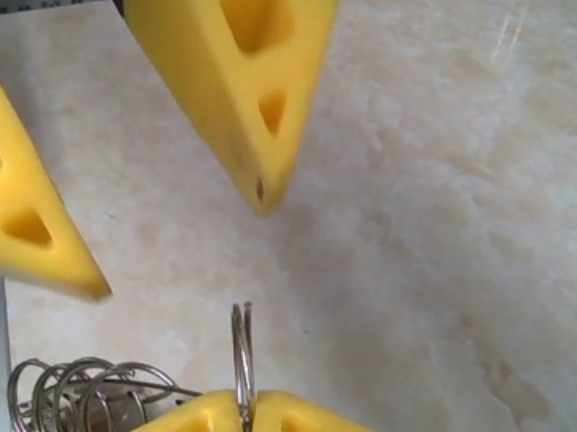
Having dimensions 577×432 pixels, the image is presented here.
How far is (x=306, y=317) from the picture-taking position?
401mm

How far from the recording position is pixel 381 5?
66.8cm

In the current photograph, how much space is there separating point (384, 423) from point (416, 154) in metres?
0.231

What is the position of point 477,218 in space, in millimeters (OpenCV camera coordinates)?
(137, 1, 470)

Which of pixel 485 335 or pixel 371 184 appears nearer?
pixel 485 335

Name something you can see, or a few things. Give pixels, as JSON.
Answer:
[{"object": "keyring", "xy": [243, 349]}]

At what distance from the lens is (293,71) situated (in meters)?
0.096

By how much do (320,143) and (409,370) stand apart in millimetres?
205

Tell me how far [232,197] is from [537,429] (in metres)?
0.246

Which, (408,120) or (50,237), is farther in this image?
(408,120)

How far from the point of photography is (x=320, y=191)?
47.7 centimetres

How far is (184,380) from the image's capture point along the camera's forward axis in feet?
1.200

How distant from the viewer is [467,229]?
462mm

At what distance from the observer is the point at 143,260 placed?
421 millimetres

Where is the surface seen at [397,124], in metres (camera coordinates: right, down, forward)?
(0.091, -0.078, 0.537)

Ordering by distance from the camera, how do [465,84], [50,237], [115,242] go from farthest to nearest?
[465,84], [115,242], [50,237]

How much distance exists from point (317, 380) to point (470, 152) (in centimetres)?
24.4

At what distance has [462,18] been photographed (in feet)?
2.165
